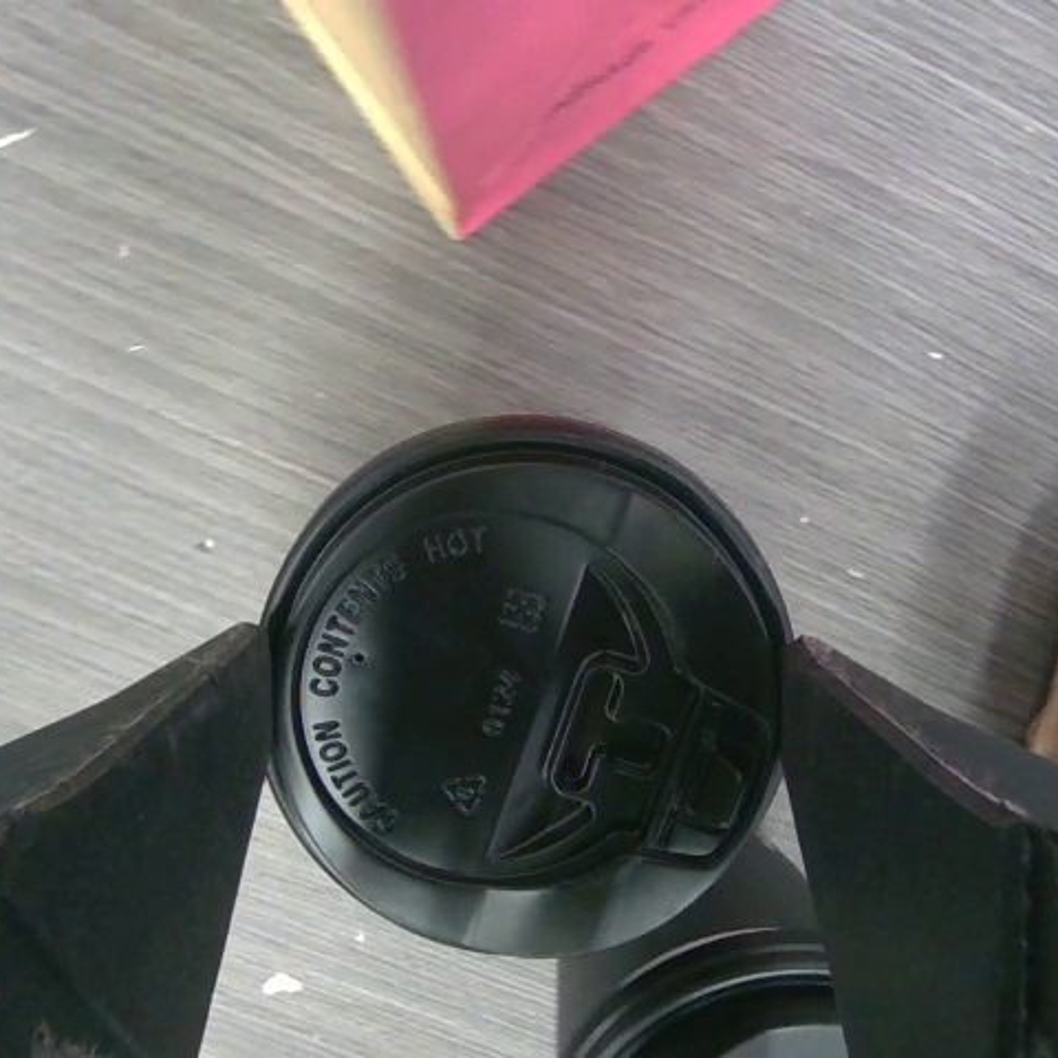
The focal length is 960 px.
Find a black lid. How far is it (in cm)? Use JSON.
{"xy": [530, 618], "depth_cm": 14.2}
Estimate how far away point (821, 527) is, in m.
0.269
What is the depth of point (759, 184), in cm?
25.3
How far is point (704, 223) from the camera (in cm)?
25.4
